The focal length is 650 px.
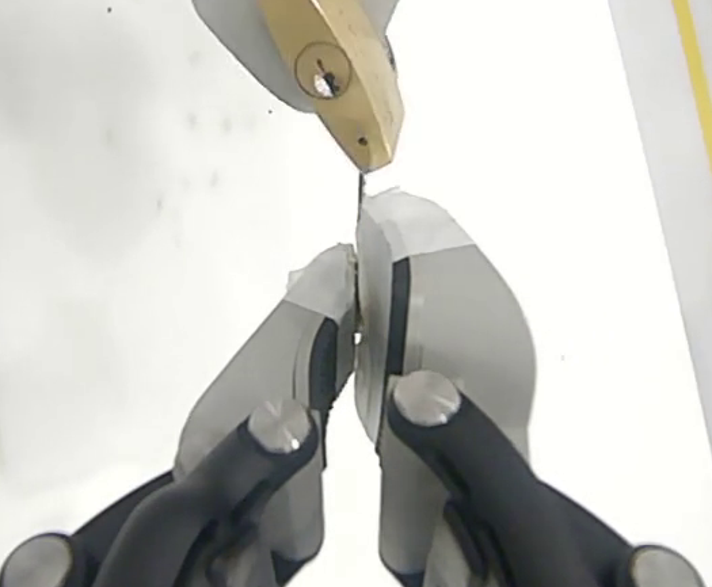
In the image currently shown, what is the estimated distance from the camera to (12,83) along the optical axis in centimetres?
25.1

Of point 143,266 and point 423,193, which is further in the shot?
point 423,193

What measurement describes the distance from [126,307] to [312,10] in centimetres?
18.5

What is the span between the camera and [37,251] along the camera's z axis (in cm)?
26.1

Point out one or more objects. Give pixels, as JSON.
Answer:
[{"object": "keyhole", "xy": [322, 76]}, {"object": "key", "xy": [360, 195]}]

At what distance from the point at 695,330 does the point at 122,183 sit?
192.2cm

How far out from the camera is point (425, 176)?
0.380 m

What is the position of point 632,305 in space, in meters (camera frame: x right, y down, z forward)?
(0.211, 0.008, 0.505)

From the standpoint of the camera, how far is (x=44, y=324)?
0.265 metres

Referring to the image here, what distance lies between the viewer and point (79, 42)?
265 millimetres

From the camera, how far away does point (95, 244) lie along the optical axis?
274 mm

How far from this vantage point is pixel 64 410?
271 mm

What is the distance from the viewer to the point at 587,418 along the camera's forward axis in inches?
18.67

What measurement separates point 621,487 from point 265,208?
1.164 ft

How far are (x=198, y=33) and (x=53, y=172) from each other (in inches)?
3.82

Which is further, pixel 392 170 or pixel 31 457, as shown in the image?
pixel 392 170

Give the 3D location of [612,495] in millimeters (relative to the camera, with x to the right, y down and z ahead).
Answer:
(188, 146, 492)
